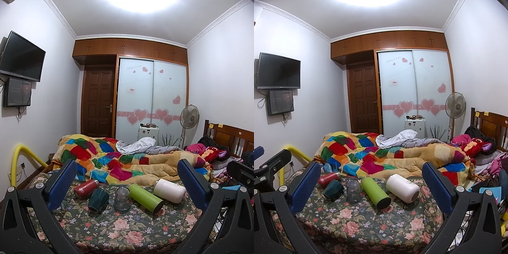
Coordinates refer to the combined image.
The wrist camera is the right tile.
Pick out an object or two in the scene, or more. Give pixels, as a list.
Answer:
- wooden headboard (501, 125)

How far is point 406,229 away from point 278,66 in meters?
1.779

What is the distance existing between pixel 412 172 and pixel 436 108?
5.817 feet

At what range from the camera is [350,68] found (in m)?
2.821

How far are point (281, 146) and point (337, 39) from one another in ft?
7.938

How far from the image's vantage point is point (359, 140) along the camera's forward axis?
4.075 ft

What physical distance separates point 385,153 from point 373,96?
6.962ft

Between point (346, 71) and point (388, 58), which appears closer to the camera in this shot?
point (388, 58)

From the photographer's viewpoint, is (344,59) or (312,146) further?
(344,59)

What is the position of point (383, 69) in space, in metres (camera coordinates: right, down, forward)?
(0.053, -1.113, 2.169)

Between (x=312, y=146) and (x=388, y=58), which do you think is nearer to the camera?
(x=312, y=146)

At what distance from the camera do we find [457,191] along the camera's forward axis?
0.229 feet

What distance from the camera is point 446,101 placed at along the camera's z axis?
63.62 inches

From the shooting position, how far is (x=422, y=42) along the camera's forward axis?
186.5 cm

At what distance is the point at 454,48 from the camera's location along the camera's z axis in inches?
59.64

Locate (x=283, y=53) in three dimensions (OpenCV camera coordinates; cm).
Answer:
(-124.8, -99.3, 96.6)

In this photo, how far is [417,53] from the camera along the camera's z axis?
196.7 centimetres

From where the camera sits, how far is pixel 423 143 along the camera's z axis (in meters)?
0.964
